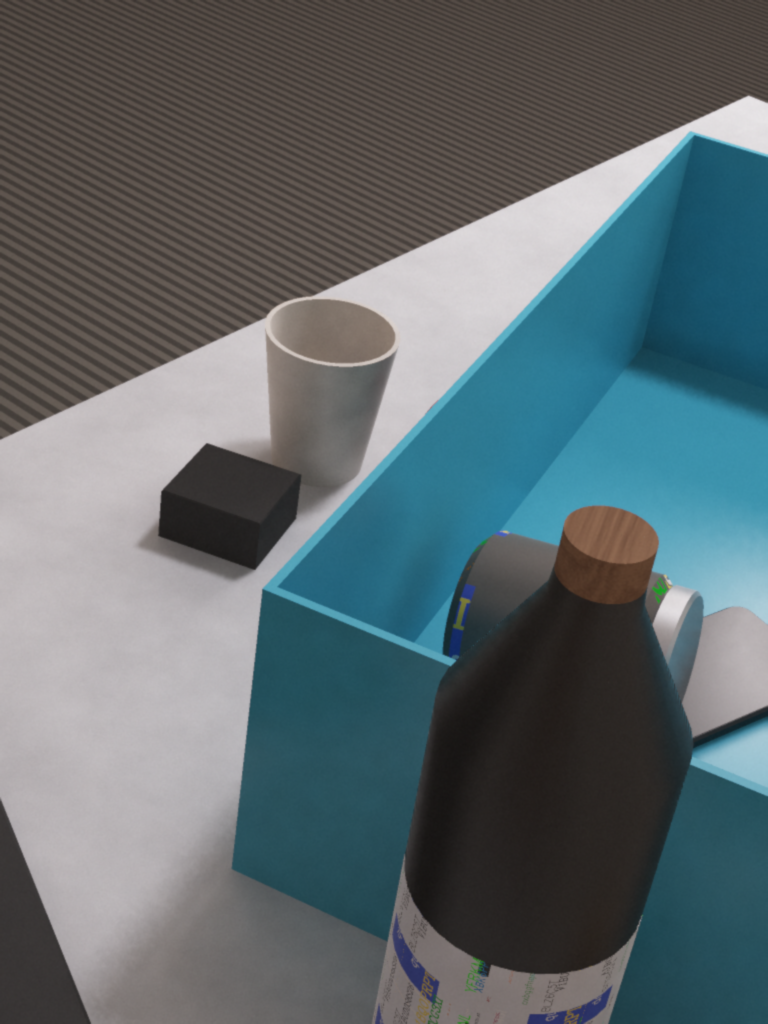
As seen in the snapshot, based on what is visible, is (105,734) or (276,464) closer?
(105,734)

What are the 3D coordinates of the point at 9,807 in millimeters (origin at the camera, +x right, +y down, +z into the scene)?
(-180, 142, 834)

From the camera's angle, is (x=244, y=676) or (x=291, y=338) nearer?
(x=244, y=676)

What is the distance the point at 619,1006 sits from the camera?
0.751 meters

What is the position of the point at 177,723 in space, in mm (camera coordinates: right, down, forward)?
(-106, 109, 896)

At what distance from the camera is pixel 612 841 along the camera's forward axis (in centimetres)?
56.1

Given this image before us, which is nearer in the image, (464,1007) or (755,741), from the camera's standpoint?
(464,1007)

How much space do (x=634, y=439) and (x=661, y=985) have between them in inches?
19.79

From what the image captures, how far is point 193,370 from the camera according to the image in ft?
3.849

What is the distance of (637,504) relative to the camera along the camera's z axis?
3.627ft

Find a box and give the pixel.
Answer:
(229, 505)

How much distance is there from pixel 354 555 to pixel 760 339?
1.719 ft

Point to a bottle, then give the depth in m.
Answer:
(542,799), 0.550 m

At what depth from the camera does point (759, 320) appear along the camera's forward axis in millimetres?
1220

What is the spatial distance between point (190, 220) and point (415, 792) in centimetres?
221.4

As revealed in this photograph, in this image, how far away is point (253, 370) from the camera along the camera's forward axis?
118.3 centimetres

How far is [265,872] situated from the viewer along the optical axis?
2.660ft

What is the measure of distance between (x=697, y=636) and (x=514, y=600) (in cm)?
10.7

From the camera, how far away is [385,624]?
2.950ft
